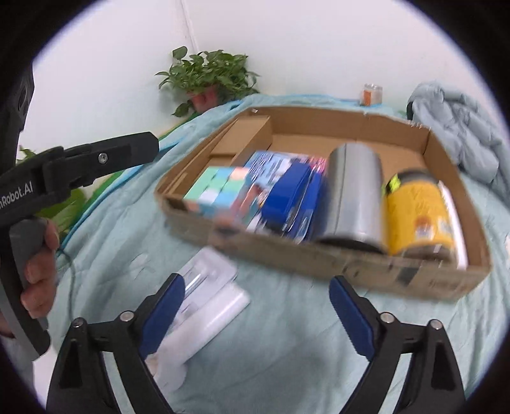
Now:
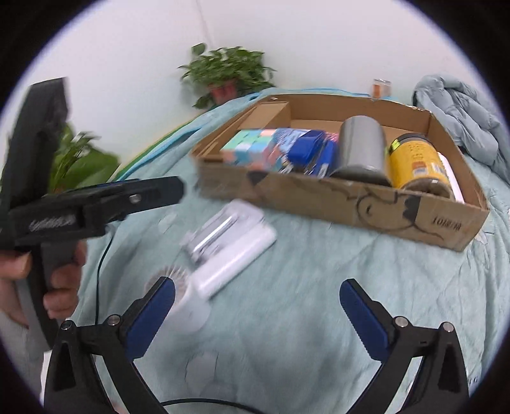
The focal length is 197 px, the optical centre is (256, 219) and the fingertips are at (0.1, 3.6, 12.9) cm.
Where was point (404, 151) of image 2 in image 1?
[406, 198]
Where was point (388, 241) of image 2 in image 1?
[376, 300]
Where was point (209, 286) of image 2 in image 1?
[182, 353]
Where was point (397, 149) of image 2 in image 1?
[397, 191]
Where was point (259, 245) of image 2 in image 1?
[231, 312]
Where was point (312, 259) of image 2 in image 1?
[290, 324]
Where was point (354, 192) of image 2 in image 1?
[340, 261]
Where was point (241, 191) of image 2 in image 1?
[212, 240]
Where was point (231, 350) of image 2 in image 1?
[209, 412]
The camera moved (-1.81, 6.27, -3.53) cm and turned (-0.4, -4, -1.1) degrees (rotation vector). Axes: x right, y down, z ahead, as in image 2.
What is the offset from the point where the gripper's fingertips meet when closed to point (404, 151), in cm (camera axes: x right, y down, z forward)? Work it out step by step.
Same point in image 1: (406, 198)
Lens distortion: too large to triangulate
Depth ≈ 17.0 cm
Right of the camera ≈ 17.3 cm
Down from the camera ≈ -7.9 cm
Offset = (right, down, depth) - fingertips = (17.3, -7.9, 17.0) - (0.1, 3.6, 12.9) = (17.2, -11.5, 4.1) cm
If I closed now, would that point be between the fingertips? no
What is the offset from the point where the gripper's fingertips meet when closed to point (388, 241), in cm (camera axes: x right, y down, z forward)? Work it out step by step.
Same point in image 1: (376, 300)
Lens distortion: too large to triangulate
Depth ≈ 19.1 cm
Right of the camera ≈ 15.4 cm
Down from the camera ≈ 2.6 cm
Offset = (right, down, depth) - fingertips = (15.4, 2.6, 19.1) - (0.1, 3.6, 12.9) = (15.3, -1.0, 6.2) cm
If I closed now, would that point be between the fingertips? no
